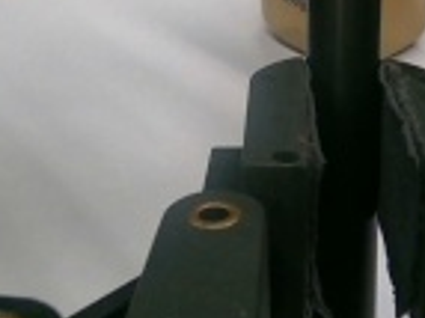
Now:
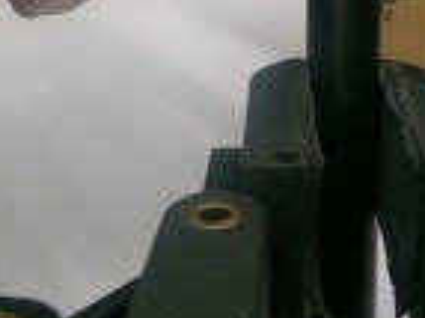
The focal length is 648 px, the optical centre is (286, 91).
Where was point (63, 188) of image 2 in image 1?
out of view
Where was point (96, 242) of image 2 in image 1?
[20, 243]
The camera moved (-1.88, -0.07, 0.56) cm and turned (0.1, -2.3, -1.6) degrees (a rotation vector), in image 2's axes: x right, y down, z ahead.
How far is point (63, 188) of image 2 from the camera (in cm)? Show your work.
Same point in image 1: out of view, so can't triangulate
Depth by eye ≈ 23.2 cm
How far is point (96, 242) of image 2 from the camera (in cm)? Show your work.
Same point in image 1: (20, 243)
Lens distortion: small
Corrected for the turn = (20, 243) rotated by (-0.1, 2.3, 1.6) degrees = (46, 235)
Shift in x = 46 − 96 = -50 px
Pixels from centre = 46 − 286 = -240 px
Depth = (focal length × move right − pixels from centre × move ahead) / shift = (648 × (-1.88) − (-240) × 0.56) / (-50) = (-1218.24 − (-134.4)) / (-50) = -1083.84 / (-50) = 21.7 cm
